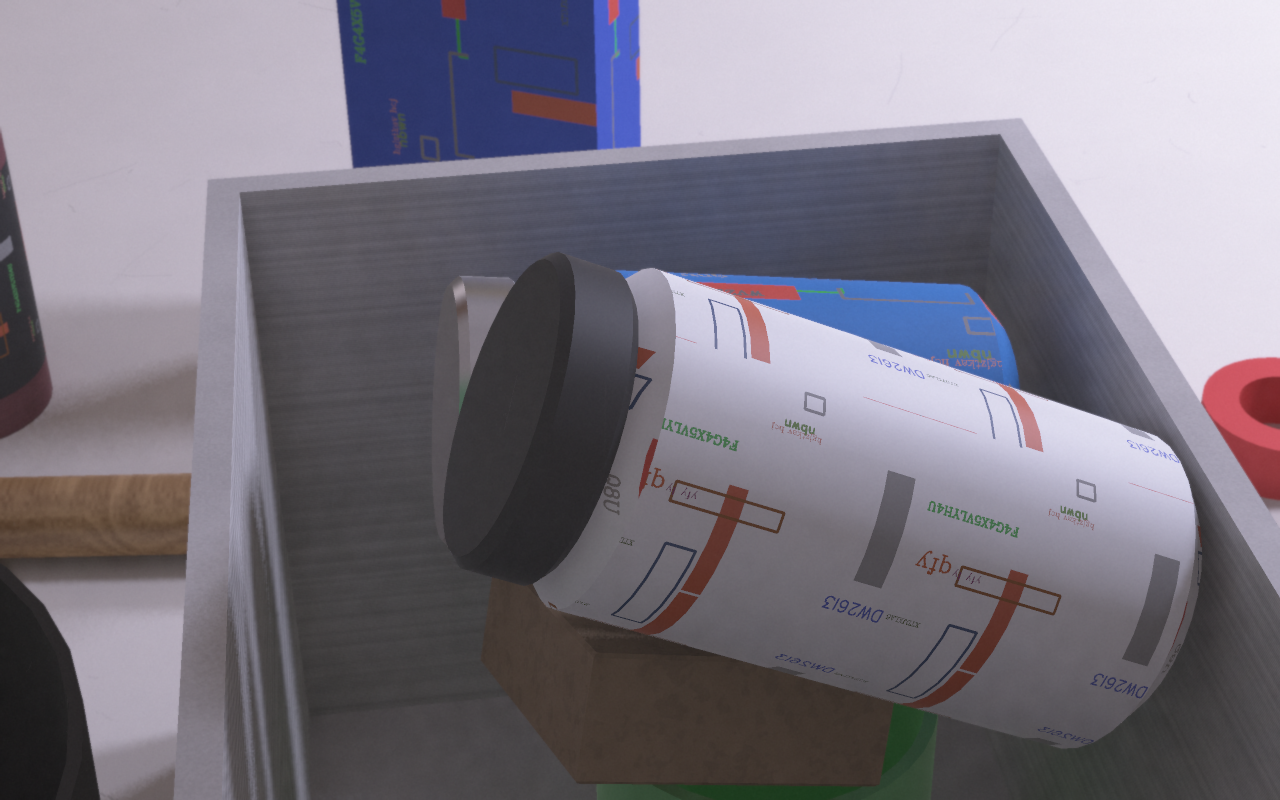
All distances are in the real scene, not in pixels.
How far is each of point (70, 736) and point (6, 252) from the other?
29.9cm

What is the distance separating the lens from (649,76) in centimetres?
94.1

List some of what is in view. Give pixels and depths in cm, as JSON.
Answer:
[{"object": "jar", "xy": [820, 504], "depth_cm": 37.5}]

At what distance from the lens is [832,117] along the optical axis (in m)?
0.906

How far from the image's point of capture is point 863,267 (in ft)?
1.781

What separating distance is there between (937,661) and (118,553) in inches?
13.44

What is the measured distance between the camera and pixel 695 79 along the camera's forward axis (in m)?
0.938

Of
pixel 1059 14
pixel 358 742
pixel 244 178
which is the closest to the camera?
pixel 244 178

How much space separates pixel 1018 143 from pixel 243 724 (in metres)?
0.243

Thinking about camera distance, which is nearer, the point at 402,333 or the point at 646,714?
the point at 646,714

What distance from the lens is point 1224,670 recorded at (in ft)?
1.343

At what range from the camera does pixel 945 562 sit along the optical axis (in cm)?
38.3

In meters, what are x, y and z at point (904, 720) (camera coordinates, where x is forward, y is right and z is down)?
(0.507, 0.062, 0.076)

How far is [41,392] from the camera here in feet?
2.392

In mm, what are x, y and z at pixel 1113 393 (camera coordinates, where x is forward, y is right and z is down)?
(459, 101, -1)

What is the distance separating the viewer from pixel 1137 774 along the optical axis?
18.34 inches

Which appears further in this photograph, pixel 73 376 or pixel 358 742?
pixel 73 376

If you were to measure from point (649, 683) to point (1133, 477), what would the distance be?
10.1 cm
